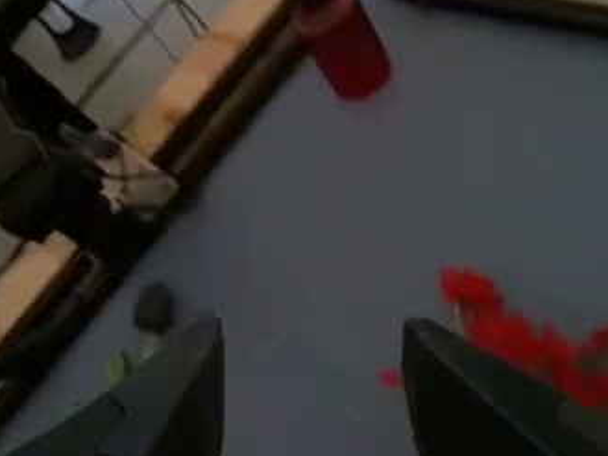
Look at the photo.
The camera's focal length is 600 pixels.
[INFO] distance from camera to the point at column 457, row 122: 50.0 cm.
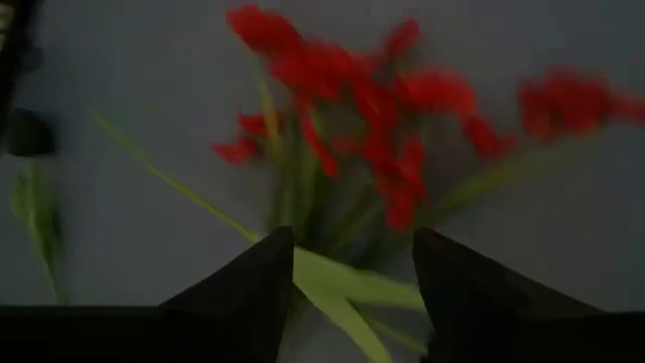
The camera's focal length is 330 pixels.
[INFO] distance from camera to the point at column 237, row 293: 6.2 cm.
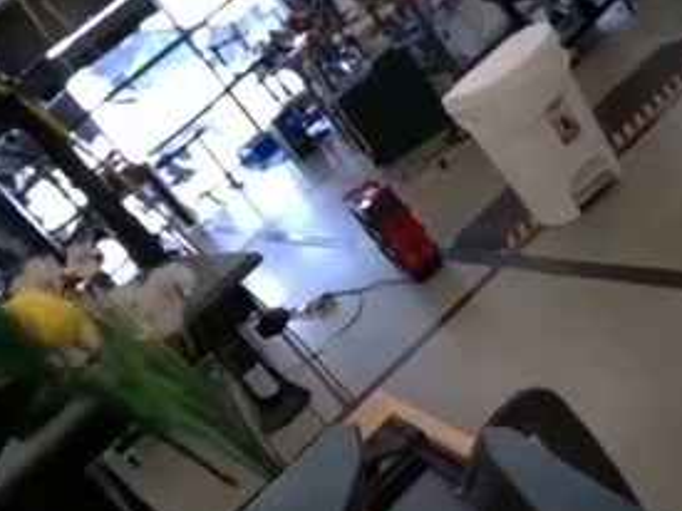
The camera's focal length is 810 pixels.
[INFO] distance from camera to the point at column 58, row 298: 49.6 cm.
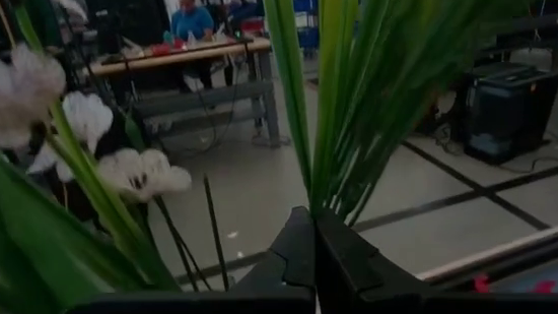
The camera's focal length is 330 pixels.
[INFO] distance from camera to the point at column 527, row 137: 218.2 cm.
